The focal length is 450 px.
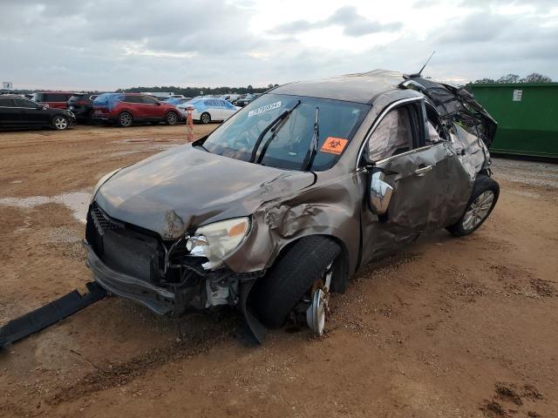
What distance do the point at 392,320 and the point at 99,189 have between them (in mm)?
2600

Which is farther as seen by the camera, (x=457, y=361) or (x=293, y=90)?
(x=293, y=90)

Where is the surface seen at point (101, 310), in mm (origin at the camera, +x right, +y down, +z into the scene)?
(-1450, 830, 3691)

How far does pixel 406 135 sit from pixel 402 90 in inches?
19.0

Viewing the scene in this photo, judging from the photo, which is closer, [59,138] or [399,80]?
[399,80]

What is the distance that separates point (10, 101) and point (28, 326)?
1598 centimetres

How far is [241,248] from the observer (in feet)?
9.27

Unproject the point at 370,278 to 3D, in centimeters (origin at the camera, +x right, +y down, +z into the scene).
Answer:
(91, 68, 446)

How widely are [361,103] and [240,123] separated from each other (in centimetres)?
121

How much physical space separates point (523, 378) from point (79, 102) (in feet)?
68.5

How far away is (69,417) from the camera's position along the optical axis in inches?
102

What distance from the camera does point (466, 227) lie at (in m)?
5.71

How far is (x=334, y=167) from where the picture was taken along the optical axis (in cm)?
353

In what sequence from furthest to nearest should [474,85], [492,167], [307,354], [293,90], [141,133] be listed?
[141,133]
[474,85]
[492,167]
[293,90]
[307,354]

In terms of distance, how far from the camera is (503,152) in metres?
12.3

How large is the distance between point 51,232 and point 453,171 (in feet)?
15.5

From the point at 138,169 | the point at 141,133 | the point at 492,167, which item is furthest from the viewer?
the point at 141,133

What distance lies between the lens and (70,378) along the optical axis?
2.91 m

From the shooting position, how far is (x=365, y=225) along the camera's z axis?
3699 mm

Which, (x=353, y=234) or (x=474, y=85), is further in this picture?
(x=474, y=85)

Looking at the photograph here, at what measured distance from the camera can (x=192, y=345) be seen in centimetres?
328

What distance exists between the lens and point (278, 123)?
13.4ft

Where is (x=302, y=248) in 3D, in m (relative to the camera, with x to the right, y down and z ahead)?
(0.17, 0.28, 3.15)
